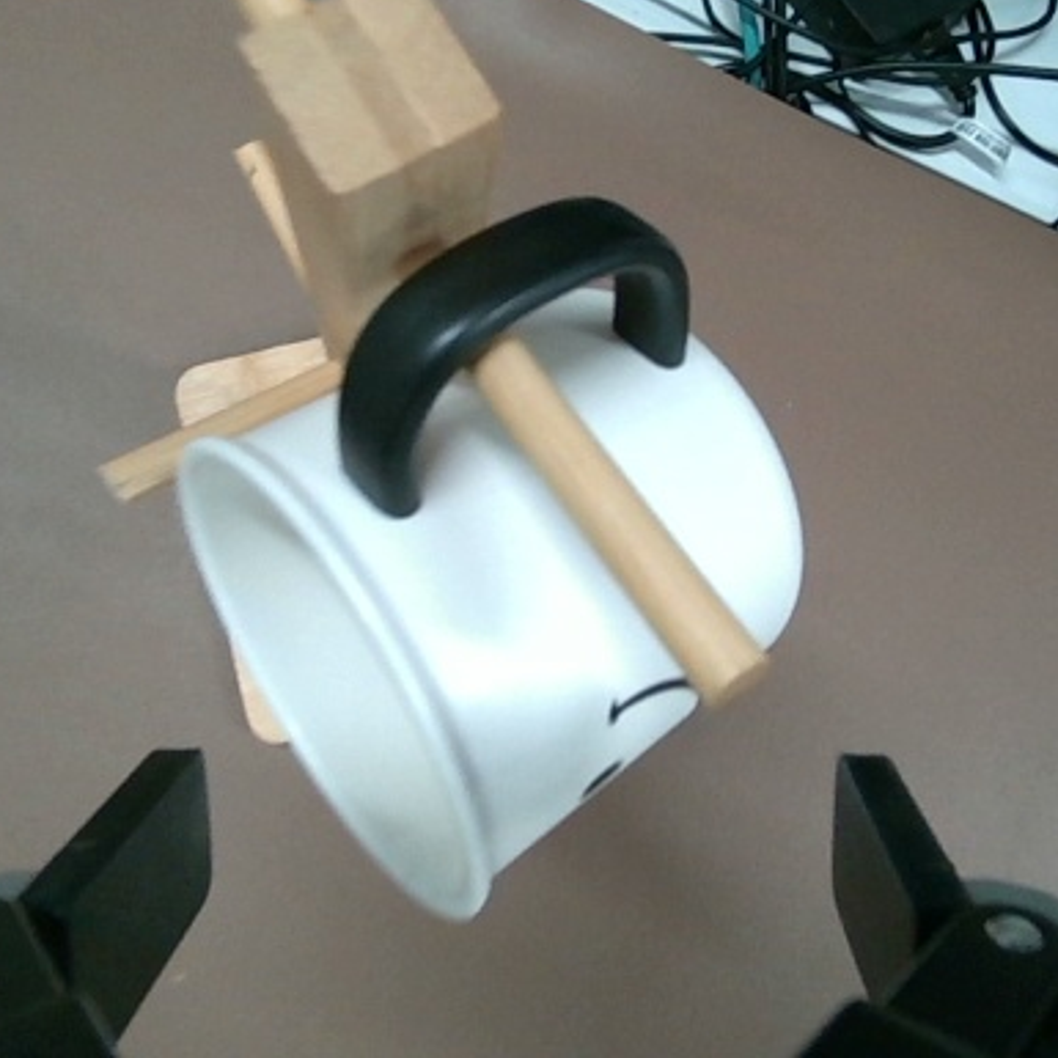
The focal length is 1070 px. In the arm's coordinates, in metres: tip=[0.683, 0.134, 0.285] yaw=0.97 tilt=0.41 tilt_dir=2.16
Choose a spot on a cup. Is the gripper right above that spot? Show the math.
Cup: pixel (526, 633)
Spot straight below the gripper: (521, 812)
Gap right in the picture ≈ 0.000 m
Gap up in the picture ≈ 0.027 m
Picture right, in the arm's axes = (cos(yaw), sin(yaw)) = (cos(0.97), sin(0.97)) = (0.565, 0.825)
Picture up, in the arm's axes = (-sin(yaw), cos(yaw)) = (-0.825, 0.565)
Move = gap right × picture right + gap up × picture up = 0.000 × (0.565, 0.825) + 0.027 × (-0.825, 0.565) = (-0.022, 0.015) m
Goal = tip + move = (0.683, 0.134) + (-0.022, 0.015) = (0.661, 0.149) m
Length of the move = √((-0.022)² + 0.015²) = 0.027 m
Lined up (within 0.02 m)? 0.027 ≥ 0.02, so no
